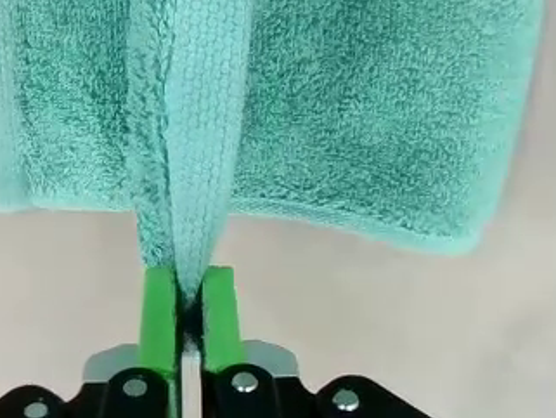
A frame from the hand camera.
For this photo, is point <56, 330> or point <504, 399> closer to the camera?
In the depth comparison of point <56, 330> and point <504, 399>, the closer one is point <56, 330>.
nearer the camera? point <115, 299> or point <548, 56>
Between point <115, 299> and point <548, 56>, the one closer to the camera is point <548, 56>.
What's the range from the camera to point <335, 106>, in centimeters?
From the lens, point <335, 106> is about 17.9 centimetres away.
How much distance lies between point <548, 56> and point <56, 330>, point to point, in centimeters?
The distance of point <548, 56> from point <56, 330> is about 19.6 centimetres.
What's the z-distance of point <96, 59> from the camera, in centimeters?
Relative to the camera, point <96, 59> sits at a depth of 17.0 centimetres.
